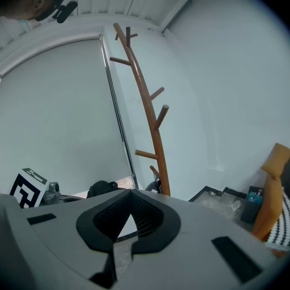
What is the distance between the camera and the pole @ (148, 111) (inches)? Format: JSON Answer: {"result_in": 11.3}
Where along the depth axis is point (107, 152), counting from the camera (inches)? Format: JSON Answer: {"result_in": 29.2}
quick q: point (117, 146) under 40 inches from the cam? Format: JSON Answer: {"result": true}
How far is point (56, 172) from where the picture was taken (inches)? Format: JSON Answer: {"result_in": 20.9}
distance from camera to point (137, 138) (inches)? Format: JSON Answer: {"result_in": 23.9}
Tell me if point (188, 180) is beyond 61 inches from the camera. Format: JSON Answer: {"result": false}
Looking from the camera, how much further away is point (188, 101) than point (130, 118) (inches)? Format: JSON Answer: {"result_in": 10.4}
